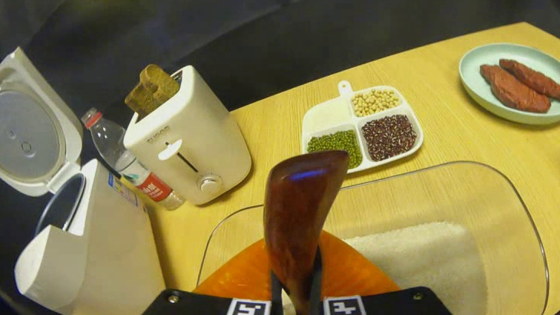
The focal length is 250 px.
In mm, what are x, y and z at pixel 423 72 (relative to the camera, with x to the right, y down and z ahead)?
(253, -165, 357)

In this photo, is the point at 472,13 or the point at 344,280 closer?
the point at 344,280

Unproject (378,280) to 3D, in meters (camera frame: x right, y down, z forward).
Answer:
(0.041, 0.062, 0.089)

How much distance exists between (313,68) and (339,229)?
42.2 centimetres

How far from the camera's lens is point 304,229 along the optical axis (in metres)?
0.083

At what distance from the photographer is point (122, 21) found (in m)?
0.404

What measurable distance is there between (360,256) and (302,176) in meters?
0.069

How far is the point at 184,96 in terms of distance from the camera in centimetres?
25.1

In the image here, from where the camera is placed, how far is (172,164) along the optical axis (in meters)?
0.275

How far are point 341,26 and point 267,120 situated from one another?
0.941 feet

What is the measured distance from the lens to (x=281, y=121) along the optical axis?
43.2 cm

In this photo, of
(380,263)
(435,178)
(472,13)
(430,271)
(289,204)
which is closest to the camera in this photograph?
(289,204)

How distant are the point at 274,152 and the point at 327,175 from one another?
1.000ft

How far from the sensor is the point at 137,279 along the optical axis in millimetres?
202

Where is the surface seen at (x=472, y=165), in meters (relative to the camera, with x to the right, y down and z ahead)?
(0.212, 0.018, 0.214)

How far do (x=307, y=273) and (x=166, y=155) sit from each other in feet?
0.736

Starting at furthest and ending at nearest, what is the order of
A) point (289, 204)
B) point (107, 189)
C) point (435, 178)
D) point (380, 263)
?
1. point (107, 189)
2. point (435, 178)
3. point (380, 263)
4. point (289, 204)

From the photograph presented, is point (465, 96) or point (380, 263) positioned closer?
point (380, 263)

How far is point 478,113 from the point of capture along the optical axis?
24.9cm

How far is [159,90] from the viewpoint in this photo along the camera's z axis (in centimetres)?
27.9

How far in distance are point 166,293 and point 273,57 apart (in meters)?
0.533

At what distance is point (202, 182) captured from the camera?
308 mm
